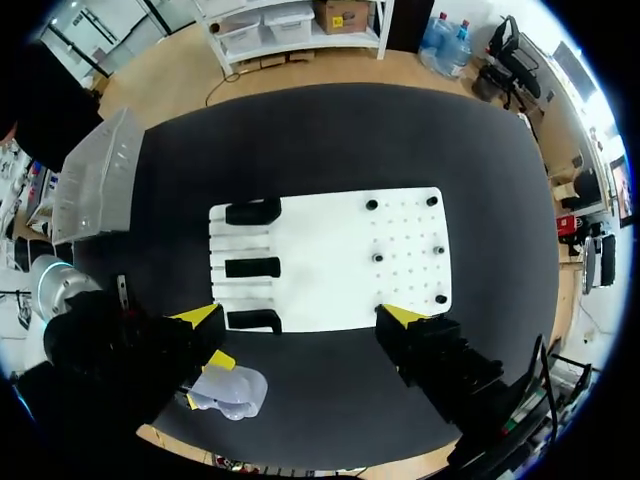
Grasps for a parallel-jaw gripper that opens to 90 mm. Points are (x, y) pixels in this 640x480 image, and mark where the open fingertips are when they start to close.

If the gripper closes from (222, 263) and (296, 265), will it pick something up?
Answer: Yes

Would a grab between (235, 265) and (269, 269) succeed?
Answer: No

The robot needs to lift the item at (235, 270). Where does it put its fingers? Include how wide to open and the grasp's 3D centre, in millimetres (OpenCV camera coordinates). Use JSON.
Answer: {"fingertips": [[256, 248], [258, 285]], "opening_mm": 42, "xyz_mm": [-56, 38, 229]}

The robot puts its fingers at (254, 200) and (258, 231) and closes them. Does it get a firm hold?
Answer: Yes

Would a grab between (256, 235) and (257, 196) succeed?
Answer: Yes

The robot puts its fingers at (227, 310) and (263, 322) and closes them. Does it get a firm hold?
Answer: No

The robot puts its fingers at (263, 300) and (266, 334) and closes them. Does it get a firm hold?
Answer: Yes

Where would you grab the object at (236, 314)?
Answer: [[256, 300], [261, 334]]

